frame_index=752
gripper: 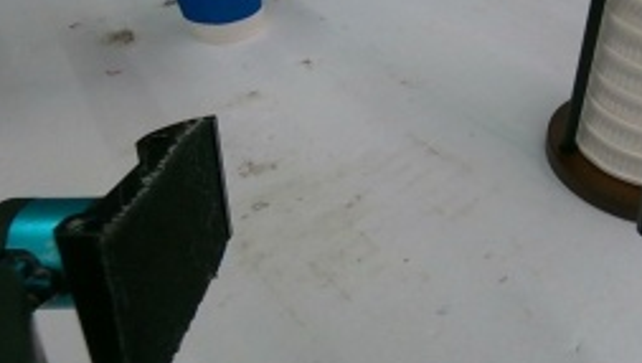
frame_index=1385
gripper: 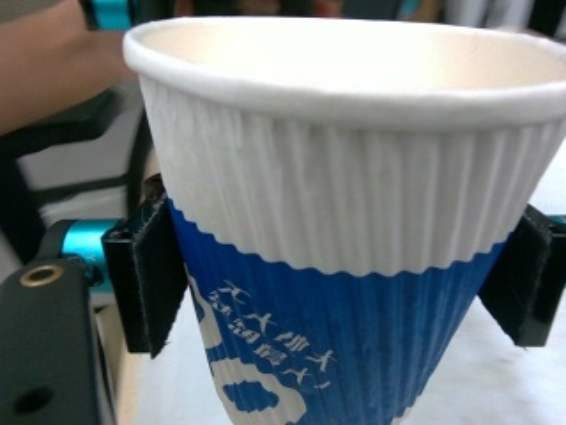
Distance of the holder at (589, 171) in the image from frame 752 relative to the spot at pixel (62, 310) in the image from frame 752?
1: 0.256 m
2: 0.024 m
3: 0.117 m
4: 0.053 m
1

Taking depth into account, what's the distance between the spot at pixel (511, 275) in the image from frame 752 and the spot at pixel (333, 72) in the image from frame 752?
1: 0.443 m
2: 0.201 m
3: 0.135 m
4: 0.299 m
2

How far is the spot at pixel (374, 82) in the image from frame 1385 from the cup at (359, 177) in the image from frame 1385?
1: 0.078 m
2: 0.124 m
1

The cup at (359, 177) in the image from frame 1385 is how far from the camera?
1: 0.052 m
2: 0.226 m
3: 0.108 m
1

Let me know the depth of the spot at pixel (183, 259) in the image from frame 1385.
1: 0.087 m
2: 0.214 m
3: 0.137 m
1

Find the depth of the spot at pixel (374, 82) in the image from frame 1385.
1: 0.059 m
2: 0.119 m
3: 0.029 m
2

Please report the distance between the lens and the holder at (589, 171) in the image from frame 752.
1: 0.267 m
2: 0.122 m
1

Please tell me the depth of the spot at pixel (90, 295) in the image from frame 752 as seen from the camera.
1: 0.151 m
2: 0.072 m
2

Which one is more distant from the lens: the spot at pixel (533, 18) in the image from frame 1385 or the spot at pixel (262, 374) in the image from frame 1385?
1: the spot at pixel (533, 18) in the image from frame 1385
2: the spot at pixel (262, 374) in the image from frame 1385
1

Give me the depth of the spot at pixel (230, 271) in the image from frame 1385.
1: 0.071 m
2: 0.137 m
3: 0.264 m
1

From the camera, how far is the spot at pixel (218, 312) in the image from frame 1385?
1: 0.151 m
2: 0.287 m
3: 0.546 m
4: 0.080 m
4

